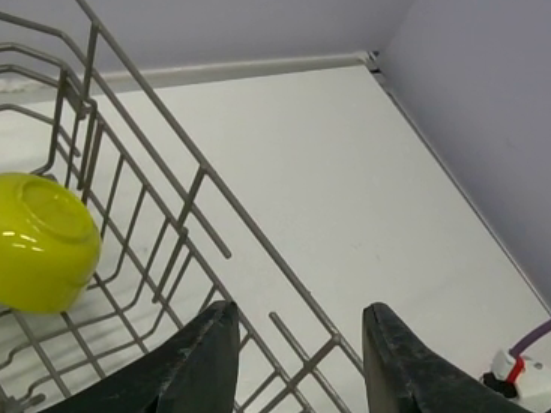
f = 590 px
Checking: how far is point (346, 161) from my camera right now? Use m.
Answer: 0.753 metres
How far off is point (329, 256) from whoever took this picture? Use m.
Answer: 0.650 metres
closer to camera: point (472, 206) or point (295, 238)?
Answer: point (295, 238)
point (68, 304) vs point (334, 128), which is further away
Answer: point (334, 128)
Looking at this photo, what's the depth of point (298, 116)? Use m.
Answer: 0.768 metres
